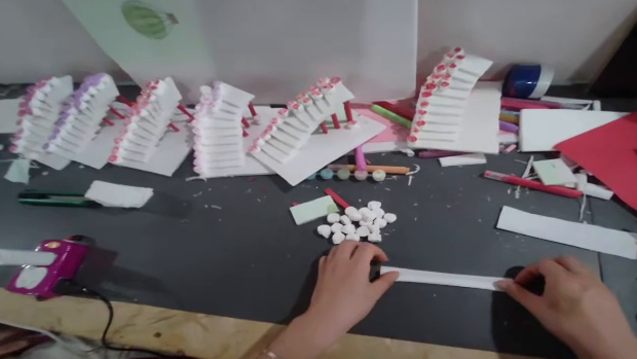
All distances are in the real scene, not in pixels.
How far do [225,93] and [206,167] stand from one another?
0.152 m

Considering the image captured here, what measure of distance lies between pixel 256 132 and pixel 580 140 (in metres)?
0.494

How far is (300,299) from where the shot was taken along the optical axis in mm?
382

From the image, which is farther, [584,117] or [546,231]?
[584,117]

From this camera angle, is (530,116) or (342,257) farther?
(530,116)

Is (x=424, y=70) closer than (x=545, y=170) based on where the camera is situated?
No

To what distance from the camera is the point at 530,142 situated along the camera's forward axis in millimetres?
468

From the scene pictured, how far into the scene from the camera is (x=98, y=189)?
20.02 inches

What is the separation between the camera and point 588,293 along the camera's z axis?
26.8 cm

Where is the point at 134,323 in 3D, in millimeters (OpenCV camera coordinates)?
(-238, 248, 404)

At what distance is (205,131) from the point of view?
54.8 cm

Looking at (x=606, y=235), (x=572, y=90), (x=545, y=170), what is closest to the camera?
(x=606, y=235)

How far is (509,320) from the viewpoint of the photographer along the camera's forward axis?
0.318 meters

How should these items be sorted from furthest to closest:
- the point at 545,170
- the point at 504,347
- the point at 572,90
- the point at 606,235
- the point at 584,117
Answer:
1. the point at 572,90
2. the point at 584,117
3. the point at 545,170
4. the point at 606,235
5. the point at 504,347

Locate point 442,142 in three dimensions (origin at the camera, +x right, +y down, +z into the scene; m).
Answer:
(0.182, -0.069, 0.475)

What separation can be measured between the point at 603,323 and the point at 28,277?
0.675 meters

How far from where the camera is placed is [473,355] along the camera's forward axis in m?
0.306

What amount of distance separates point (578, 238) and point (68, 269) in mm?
686

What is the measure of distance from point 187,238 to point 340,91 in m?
0.359

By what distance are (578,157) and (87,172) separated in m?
0.780

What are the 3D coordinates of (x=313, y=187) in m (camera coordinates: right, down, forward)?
(-0.007, 0.019, 0.488)

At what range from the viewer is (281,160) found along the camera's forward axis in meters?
0.506

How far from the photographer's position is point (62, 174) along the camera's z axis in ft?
1.991
